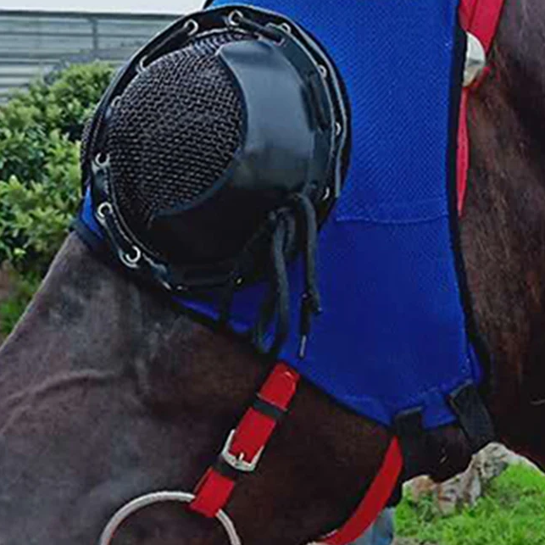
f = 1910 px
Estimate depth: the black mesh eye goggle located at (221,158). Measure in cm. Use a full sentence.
The camera sees the black mesh eye goggle located at (221,158) at a depth of 113 cm.
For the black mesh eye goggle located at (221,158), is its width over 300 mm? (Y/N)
N
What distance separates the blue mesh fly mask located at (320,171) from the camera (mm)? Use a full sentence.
The blue mesh fly mask located at (320,171) has a depth from the camera of 1141 mm.
